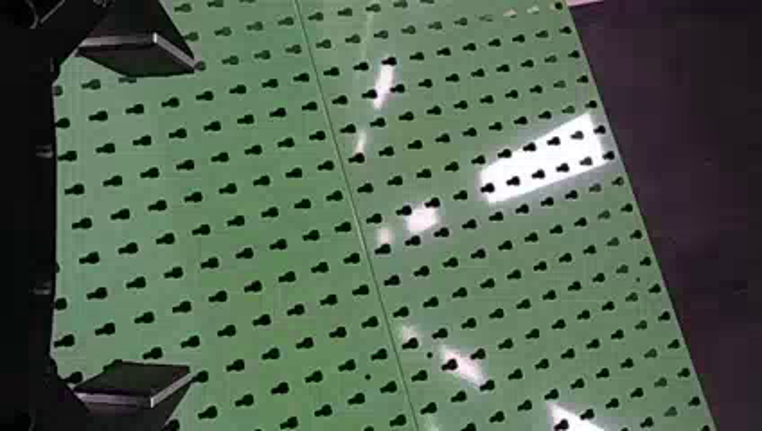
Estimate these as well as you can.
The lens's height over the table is 56 cm.
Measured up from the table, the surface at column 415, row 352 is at 0 cm.
